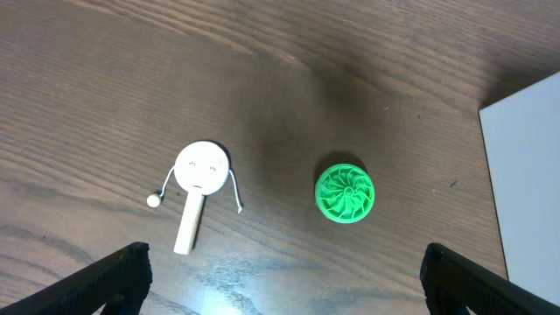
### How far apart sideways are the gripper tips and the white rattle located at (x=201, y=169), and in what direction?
2.9 inches left

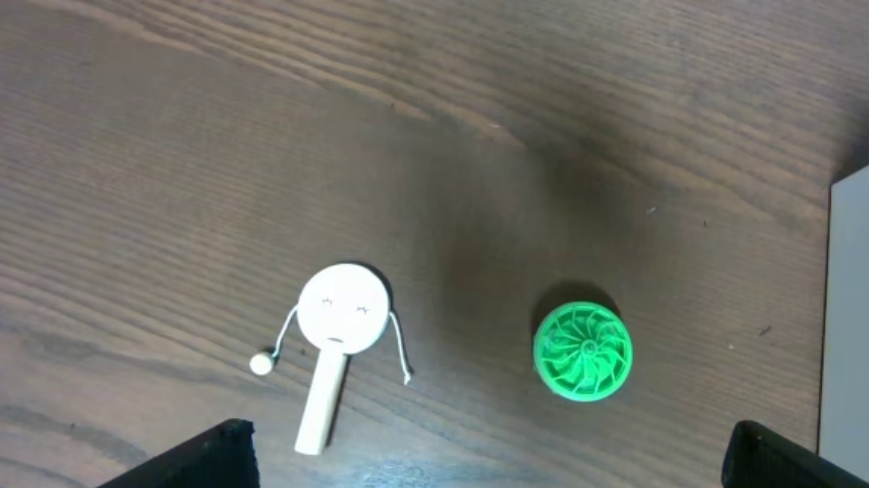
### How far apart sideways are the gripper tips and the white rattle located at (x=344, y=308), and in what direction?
3.0 inches left

